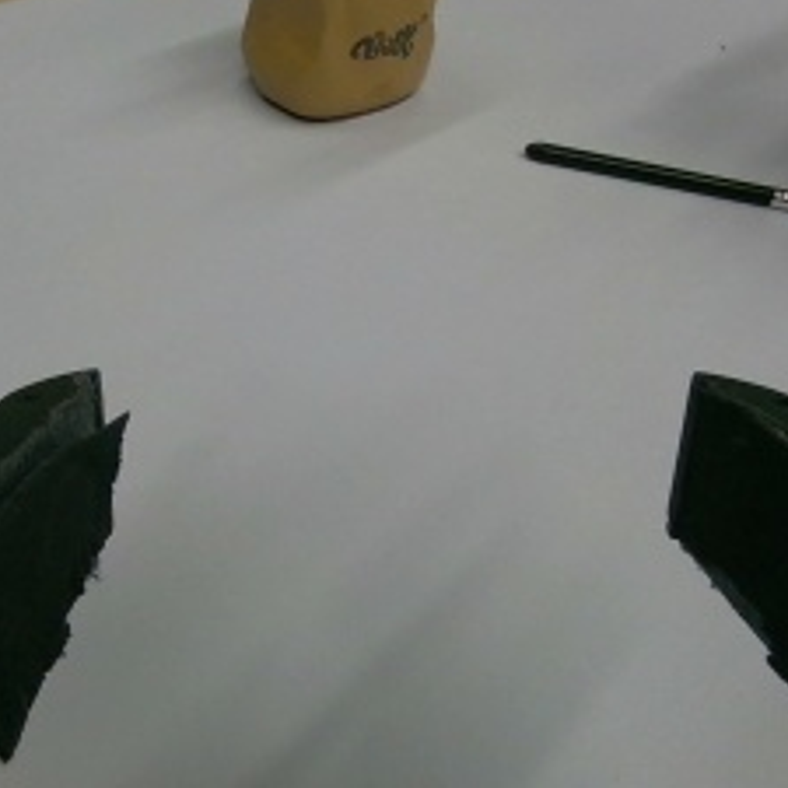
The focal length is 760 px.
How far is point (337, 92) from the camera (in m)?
0.316
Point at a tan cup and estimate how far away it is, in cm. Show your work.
Pixel: (337, 26)
Edge pixels: (243, 33), (432, 33)
Apparent size = 432 - 243 = 189 px
Physical size ≈ 8.0 cm
Depth = focal length * physical size / apparent size = 760 * 8.0 / 189 = 32.2 cm
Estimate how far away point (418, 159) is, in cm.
31.7
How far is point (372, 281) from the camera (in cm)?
26.5
